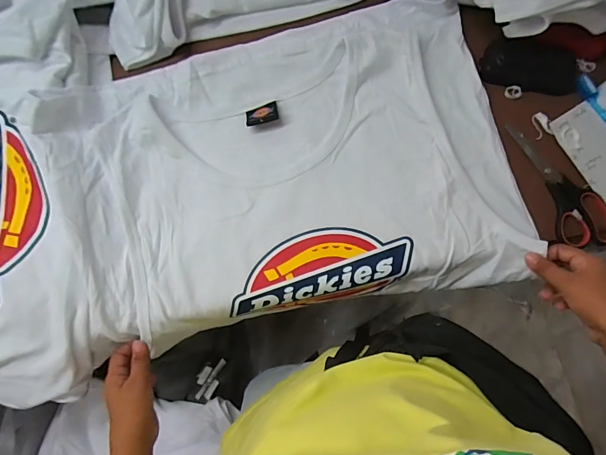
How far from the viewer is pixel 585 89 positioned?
445 millimetres

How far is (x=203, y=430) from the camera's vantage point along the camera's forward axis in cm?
65.6

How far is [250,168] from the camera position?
46.5 cm

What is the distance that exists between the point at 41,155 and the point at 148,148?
115mm

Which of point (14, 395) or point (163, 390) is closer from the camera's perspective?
point (14, 395)

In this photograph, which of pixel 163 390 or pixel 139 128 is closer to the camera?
pixel 139 128

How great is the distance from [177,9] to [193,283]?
0.329 meters

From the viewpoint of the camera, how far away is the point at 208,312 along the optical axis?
0.457 meters

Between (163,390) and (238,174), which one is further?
(163,390)

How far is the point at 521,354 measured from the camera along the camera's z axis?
120.8cm

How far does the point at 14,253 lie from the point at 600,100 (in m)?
0.717

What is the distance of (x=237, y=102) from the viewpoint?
1.597ft

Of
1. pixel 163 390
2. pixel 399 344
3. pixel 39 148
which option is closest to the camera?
pixel 399 344

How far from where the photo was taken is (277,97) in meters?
0.480

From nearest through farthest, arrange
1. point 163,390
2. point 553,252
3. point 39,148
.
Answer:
point 553,252 < point 39,148 < point 163,390

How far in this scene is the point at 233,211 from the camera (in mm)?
460

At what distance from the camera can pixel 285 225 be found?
0.458 m

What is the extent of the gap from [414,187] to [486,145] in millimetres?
101

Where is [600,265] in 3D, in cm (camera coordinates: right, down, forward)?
(30.9, 3.9, 36.5)

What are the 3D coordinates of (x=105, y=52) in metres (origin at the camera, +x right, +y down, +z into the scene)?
(-0.251, -0.223, 0.507)

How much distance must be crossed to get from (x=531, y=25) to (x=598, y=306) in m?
0.309

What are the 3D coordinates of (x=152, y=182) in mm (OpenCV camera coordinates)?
(-186, -56, 481)

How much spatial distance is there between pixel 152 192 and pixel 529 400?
0.475m
